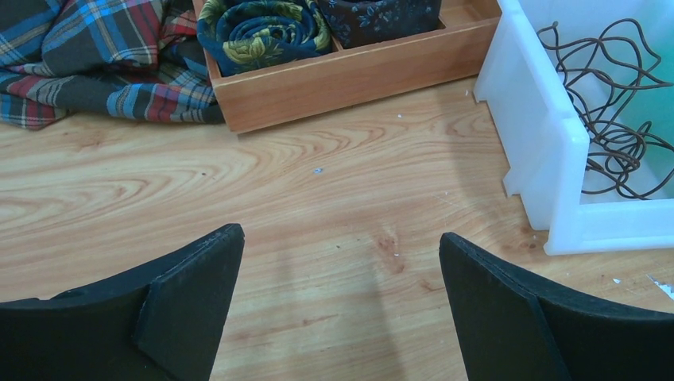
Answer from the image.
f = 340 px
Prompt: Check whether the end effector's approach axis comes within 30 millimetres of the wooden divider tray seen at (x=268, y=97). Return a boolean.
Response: false

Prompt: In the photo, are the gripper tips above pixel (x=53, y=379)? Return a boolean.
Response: true

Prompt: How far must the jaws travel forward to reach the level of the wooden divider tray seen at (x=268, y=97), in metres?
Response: 0.123 metres

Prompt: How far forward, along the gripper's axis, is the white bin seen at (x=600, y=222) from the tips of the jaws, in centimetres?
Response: 2.7 centimetres

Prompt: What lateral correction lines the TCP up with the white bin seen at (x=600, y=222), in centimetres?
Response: right 14.0 centimetres

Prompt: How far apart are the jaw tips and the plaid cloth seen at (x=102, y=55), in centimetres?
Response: 25.9 centimetres

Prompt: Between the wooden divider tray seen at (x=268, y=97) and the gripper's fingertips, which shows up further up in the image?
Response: the wooden divider tray seen at (x=268, y=97)

